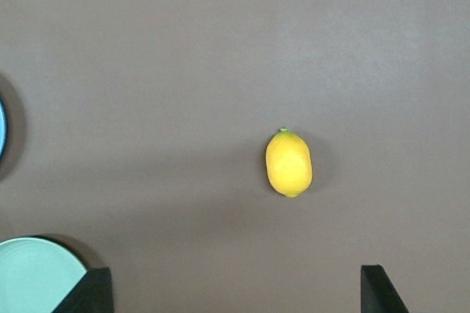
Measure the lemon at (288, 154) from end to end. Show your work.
Real size ~ 8.7 cm
Edges: (288, 131), (288, 196)
Size in pixels = 196 - 131 = 65 px
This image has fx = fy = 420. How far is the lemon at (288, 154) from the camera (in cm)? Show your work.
Distance = focal length * real size / size in pixels = 420 * 8.7 / 65 = 56.2 cm
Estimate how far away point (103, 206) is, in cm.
62.0
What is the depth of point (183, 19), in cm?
59.7
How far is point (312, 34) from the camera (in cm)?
58.9
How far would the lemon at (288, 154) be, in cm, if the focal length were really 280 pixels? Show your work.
Distance = focal length * real size / size in pixels = 280 * 8.7 / 65 = 37.5 cm
